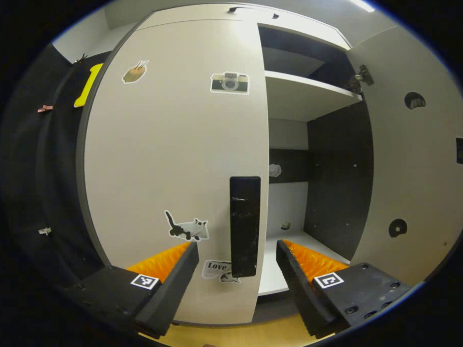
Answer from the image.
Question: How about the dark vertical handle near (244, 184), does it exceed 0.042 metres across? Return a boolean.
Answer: False

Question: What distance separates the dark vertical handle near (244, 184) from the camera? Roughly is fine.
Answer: The dark vertical handle near (244, 184) sits about 6 inches away.

